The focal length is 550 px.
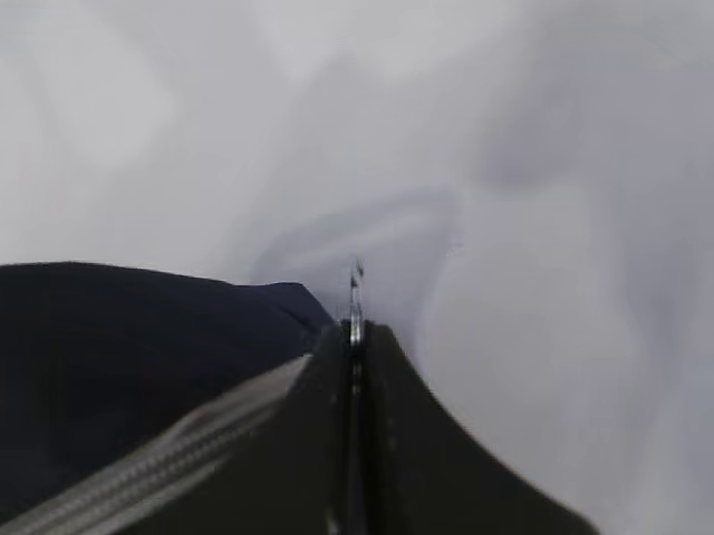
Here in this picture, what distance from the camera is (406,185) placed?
309 mm

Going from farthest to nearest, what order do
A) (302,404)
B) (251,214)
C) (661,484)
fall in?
(251,214)
(661,484)
(302,404)

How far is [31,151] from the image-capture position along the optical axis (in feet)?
1.26

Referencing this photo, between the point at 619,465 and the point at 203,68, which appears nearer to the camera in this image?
the point at 619,465

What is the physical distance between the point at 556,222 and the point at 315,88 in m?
0.17

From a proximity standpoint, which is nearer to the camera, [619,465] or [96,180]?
[619,465]

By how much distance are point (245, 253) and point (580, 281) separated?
183mm

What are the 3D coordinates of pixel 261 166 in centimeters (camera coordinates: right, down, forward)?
(-6.0, -4.9, 33.5)

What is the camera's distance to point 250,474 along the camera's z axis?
0.07 m

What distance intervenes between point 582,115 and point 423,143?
85mm

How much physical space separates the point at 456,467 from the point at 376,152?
26.4 centimetres

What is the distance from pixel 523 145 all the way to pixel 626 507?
179 mm

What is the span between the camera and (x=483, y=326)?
276mm

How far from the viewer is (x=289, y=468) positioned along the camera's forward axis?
69 mm

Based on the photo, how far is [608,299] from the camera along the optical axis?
0.870 ft

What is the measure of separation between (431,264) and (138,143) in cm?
21.2

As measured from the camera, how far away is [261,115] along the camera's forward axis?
1.137ft

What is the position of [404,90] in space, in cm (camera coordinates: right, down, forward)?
(2.6, -9.3, 32.5)

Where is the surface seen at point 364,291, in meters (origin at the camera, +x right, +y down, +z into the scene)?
(0.002, 0.024, 0.296)

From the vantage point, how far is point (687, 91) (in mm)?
282

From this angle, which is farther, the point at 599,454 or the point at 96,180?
the point at 96,180

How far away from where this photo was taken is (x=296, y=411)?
3.26 inches

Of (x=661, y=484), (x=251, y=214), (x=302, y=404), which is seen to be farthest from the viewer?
(x=251, y=214)
